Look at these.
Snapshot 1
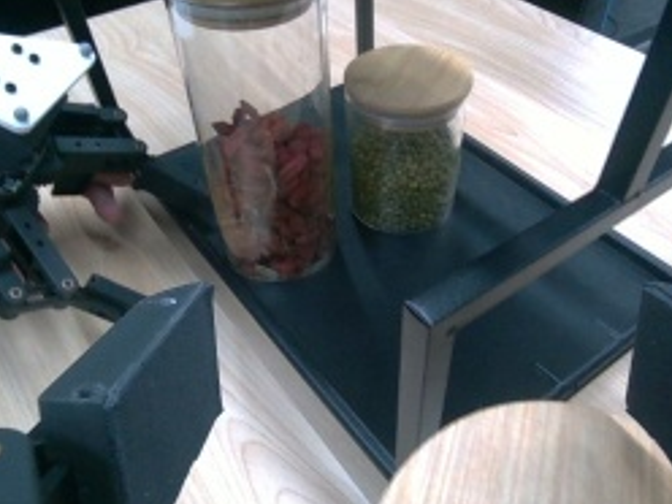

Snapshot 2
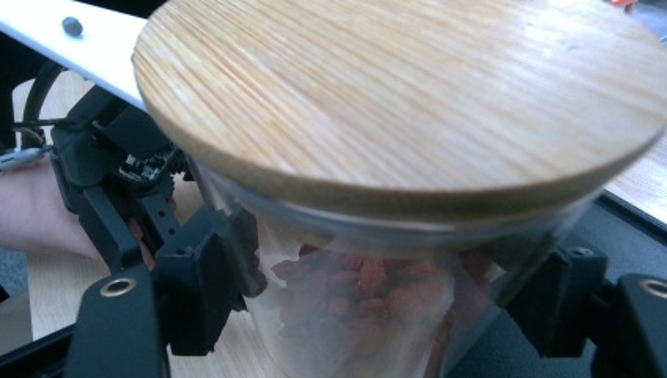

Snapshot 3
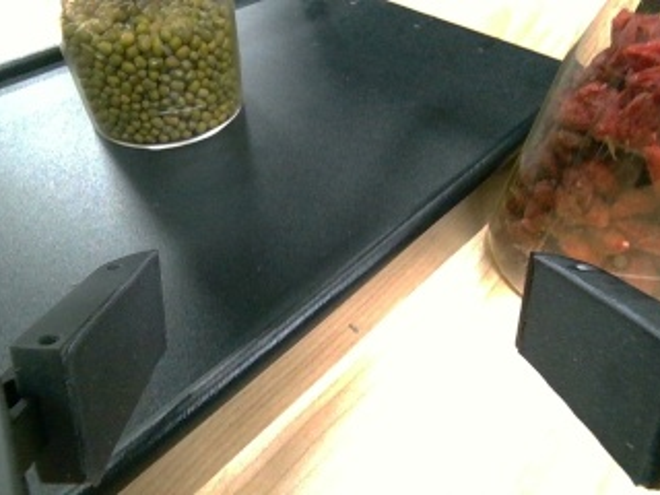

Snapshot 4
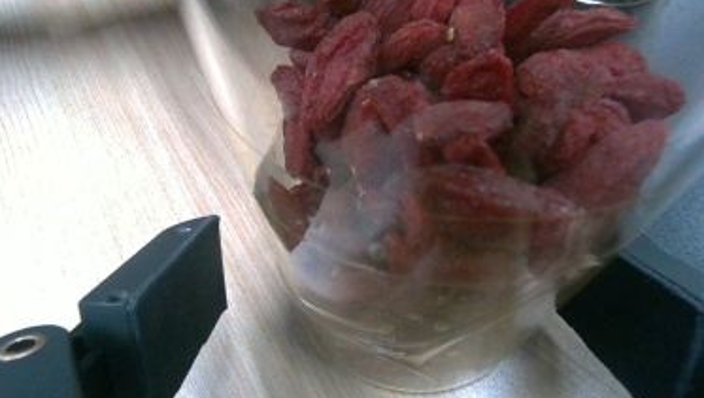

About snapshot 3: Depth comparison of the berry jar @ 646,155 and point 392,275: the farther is point 392,275.
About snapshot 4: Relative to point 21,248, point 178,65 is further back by 2.1 in.
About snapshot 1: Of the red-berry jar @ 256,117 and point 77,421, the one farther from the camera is the red-berry jar @ 256,117.
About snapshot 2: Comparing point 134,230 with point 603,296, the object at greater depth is point 134,230.
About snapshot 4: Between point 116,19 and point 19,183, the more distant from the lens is point 116,19.
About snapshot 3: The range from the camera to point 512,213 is 5.8 in.
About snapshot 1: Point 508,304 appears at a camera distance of 12.1 in.
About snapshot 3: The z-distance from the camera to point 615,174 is 4.5 in.
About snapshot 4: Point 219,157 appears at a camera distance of 5.7 in.
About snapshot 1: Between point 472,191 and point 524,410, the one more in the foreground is point 524,410.
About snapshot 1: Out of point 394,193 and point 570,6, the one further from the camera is point 570,6.
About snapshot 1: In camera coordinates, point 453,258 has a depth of 13.1 in.
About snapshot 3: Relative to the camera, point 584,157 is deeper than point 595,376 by 1.7 in.
